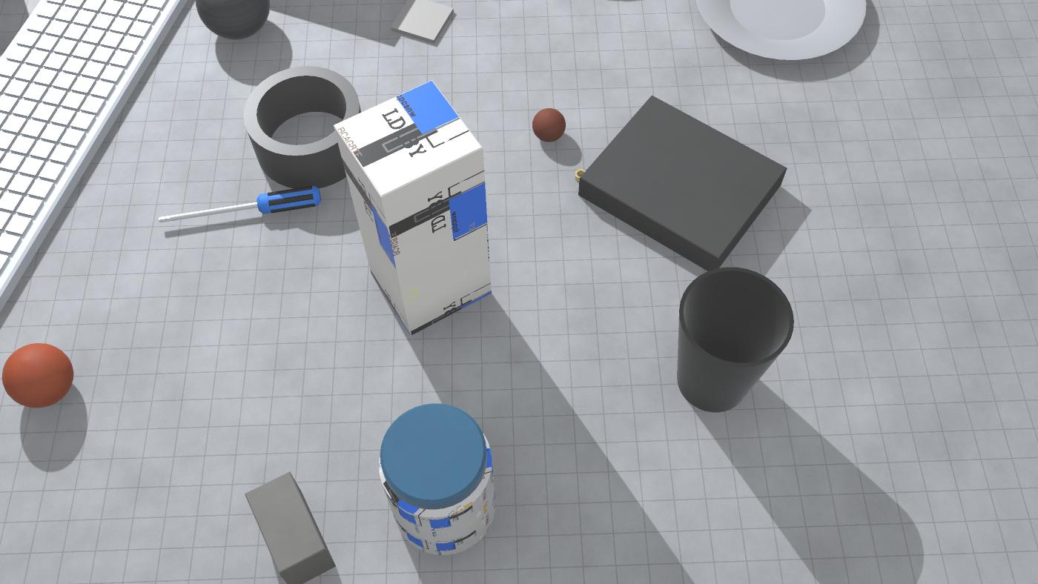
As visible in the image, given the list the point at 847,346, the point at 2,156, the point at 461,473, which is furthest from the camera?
the point at 2,156

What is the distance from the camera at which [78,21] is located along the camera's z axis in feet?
3.147

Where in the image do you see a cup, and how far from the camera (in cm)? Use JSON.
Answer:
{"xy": [729, 332], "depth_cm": 77.5}

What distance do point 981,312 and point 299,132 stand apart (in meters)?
0.597

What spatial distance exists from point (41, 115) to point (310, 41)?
0.248m

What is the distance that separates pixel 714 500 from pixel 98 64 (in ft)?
2.187

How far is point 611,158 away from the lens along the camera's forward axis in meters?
0.863

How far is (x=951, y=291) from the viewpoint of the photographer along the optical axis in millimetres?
827

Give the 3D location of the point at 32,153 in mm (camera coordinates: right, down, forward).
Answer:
(-421, -120, 882)

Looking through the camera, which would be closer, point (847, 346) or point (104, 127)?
point (847, 346)

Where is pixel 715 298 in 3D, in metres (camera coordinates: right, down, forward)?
(0.143, 0.005, 0.742)

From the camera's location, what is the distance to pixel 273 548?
0.680 m

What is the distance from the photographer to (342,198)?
0.876 metres

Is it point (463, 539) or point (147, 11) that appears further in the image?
point (147, 11)

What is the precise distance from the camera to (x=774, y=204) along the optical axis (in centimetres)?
87.1

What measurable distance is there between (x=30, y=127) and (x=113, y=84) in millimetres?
80

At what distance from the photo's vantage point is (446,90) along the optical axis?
937 millimetres

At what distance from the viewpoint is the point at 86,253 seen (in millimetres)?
850
